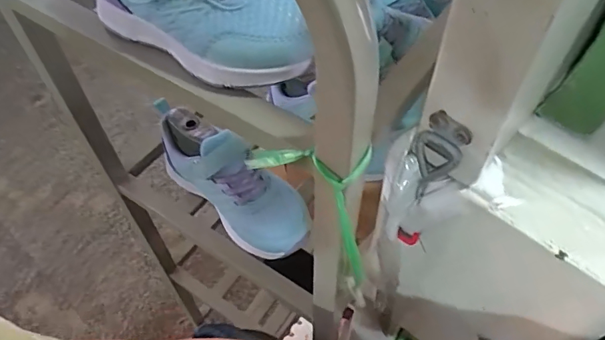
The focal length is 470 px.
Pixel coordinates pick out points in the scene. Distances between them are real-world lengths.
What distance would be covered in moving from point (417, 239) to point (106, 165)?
0.338m

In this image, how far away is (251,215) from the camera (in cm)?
43.4

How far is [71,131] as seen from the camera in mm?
1657

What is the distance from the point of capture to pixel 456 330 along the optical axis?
366mm

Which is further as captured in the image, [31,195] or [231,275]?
[31,195]

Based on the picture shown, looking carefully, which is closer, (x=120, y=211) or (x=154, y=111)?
(x=154, y=111)

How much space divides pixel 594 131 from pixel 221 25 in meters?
0.228

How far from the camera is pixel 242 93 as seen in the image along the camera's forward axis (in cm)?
25.6

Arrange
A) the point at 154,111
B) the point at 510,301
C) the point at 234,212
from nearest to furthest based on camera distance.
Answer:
the point at 510,301 < the point at 234,212 < the point at 154,111

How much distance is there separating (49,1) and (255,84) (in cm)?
17.0

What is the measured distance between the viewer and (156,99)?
472 millimetres

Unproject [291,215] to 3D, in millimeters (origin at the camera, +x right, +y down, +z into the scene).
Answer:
(-10, 43, 434)

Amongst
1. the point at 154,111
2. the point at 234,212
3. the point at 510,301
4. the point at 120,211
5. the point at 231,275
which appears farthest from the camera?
the point at 120,211

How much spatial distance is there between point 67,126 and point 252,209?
1.520m

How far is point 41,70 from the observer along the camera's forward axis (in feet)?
1.275

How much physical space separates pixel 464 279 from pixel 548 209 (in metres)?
0.081

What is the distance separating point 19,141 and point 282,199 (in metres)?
1.643

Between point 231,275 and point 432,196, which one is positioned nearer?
point 432,196

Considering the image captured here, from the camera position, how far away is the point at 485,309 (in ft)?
1.003

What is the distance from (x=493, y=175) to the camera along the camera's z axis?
26.1 cm

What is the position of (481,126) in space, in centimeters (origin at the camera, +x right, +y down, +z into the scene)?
(8.6, -2.1, 22.4)

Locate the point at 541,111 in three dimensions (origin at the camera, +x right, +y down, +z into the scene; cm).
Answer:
(14.8, -3.6, 29.0)

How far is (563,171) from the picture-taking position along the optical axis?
26.4 cm
